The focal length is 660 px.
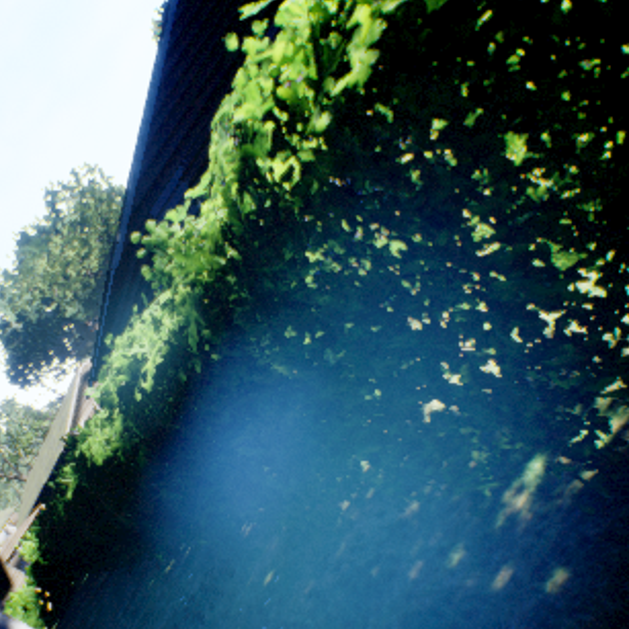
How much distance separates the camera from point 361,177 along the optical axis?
3.05 meters

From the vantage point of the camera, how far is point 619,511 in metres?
4.06

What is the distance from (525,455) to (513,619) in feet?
4.40

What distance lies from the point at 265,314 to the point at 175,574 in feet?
32.8

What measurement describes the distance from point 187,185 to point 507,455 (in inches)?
461

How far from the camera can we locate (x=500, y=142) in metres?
2.66

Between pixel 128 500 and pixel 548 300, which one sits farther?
pixel 128 500

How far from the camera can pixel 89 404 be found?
142 feet

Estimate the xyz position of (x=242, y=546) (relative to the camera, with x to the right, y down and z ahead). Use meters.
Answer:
(-1.10, 3.56, 9.70)

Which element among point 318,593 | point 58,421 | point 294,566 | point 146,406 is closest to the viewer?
point 318,593

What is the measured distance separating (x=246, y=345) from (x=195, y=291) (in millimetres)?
586

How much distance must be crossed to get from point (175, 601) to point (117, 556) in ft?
17.7

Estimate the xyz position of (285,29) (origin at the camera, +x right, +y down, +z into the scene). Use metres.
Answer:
(-0.15, -1.16, 2.91)

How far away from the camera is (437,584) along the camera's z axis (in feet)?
16.4

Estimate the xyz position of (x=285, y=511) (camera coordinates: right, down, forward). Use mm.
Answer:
(-335, 2206, 7196)

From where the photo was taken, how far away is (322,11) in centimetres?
280

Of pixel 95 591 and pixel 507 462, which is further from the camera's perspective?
pixel 95 591

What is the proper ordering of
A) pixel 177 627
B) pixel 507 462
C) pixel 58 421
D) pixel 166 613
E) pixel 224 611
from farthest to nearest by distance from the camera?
1. pixel 58 421
2. pixel 166 613
3. pixel 177 627
4. pixel 224 611
5. pixel 507 462

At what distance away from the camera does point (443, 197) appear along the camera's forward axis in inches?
112

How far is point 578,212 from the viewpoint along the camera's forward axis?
2759mm

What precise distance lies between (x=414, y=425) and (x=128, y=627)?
37.2 ft

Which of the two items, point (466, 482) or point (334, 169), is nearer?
point (334, 169)

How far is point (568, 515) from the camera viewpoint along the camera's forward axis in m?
4.37
